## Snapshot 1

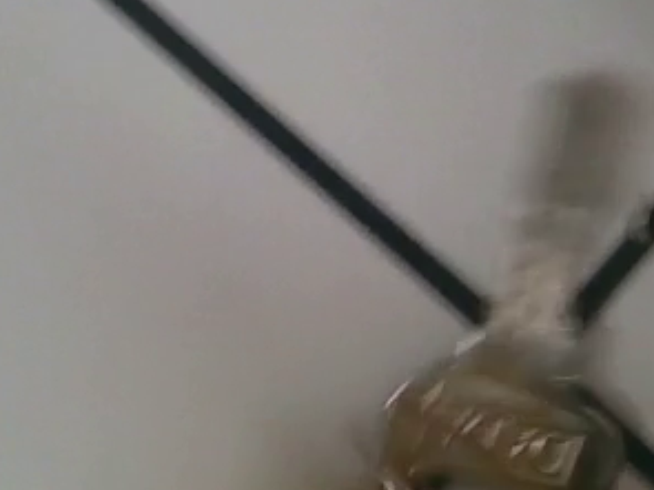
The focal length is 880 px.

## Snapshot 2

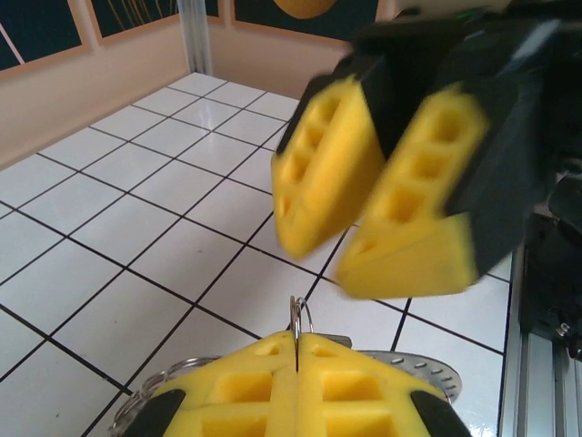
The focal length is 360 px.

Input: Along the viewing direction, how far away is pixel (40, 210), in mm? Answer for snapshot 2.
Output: roughly 476 mm
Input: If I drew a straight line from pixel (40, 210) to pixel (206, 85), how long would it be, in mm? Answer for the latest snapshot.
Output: roughly 442 mm
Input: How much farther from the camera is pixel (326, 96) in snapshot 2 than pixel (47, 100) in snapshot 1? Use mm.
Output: 24 mm
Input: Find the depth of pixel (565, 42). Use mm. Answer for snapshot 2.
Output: roughly 96 mm
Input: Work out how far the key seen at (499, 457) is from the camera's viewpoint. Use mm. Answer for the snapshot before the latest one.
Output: roughly 98 mm
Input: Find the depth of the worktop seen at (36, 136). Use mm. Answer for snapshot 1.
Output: roughly 106 mm
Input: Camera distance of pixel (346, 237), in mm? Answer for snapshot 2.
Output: roughly 458 mm
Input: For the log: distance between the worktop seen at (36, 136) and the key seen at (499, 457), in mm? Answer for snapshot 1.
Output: roughly 66 mm
